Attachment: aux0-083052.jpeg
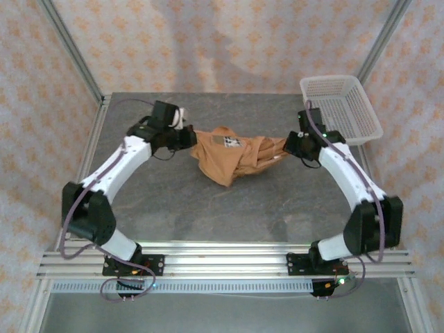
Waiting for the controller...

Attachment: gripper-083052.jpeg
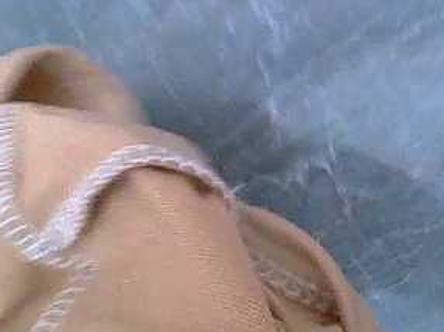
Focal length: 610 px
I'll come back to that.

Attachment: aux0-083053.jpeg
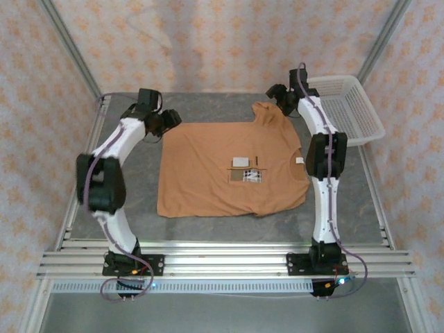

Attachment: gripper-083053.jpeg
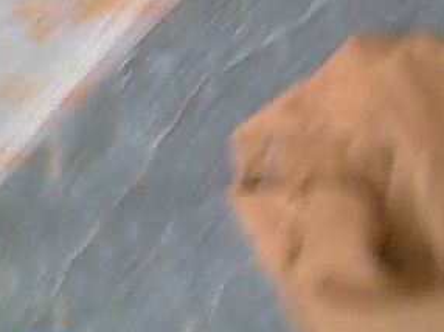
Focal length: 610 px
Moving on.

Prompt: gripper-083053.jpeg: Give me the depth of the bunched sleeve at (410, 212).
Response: roughly 17.4 centimetres

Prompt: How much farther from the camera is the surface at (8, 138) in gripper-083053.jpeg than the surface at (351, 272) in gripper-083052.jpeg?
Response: 8.4 centimetres

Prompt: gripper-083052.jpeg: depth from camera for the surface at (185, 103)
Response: roughly 27.0 centimetres

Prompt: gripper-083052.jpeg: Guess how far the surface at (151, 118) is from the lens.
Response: roughly 27.7 centimetres

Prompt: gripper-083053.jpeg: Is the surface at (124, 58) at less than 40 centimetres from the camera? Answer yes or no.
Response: yes

